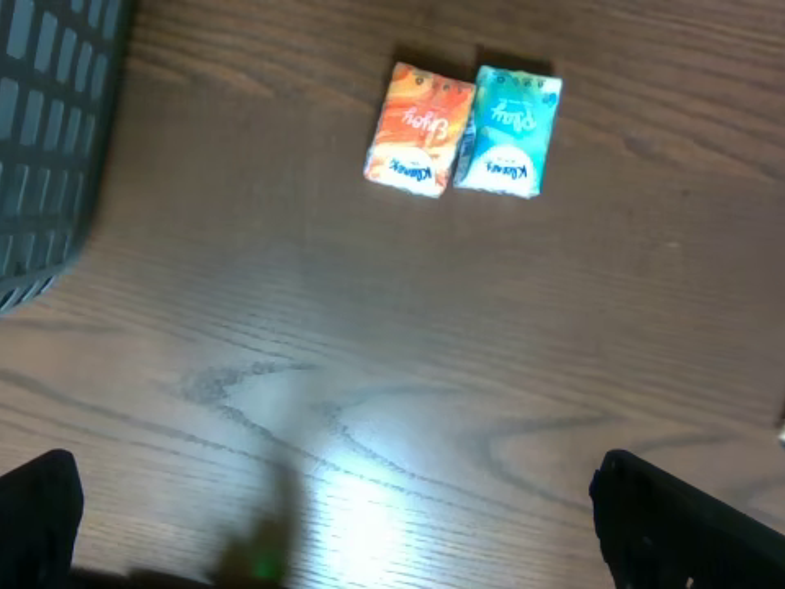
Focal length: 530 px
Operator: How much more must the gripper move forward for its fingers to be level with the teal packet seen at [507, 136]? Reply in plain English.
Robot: Approximately 265 mm.
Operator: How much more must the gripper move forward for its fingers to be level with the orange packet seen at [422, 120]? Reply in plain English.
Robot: Approximately 275 mm.
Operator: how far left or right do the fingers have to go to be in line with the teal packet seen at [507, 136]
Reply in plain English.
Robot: Around 108 mm right.
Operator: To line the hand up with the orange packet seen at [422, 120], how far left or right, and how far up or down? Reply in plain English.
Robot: Translate 57 mm right and 25 mm up.
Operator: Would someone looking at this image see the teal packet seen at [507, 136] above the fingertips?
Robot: Yes.
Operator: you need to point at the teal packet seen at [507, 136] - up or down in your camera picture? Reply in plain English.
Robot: Move the hand up.
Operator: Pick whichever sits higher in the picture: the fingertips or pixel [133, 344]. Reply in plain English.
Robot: Pixel [133, 344] is higher in the picture.
